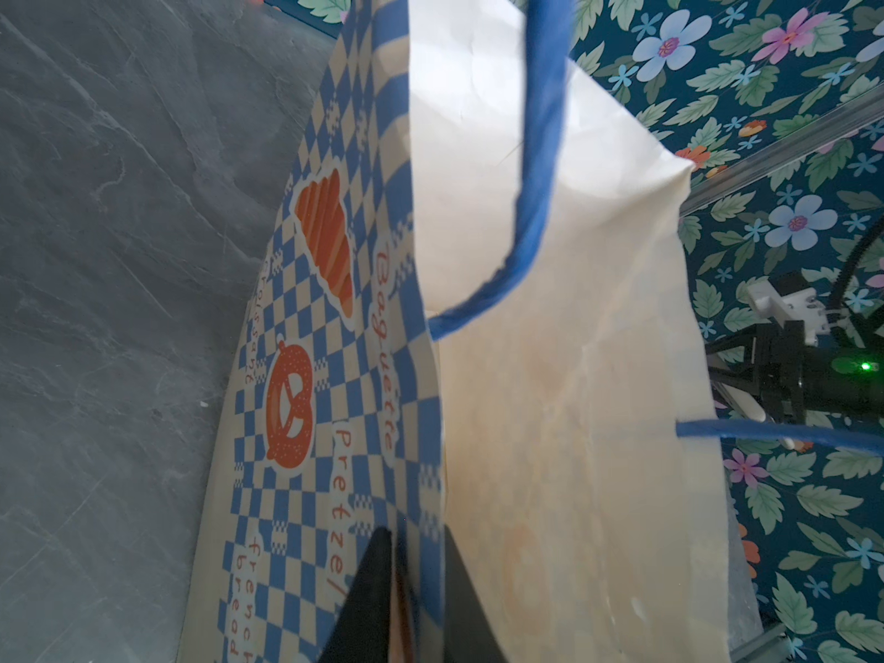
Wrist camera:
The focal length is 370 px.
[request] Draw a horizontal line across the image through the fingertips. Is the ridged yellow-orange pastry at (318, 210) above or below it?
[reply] Above.
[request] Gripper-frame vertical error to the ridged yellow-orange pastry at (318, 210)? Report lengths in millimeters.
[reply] Up: 64 mm.
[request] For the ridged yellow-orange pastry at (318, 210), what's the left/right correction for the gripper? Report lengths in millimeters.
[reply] Left: 35 mm.
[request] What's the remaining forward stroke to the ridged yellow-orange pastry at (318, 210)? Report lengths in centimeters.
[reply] 8.0 cm.
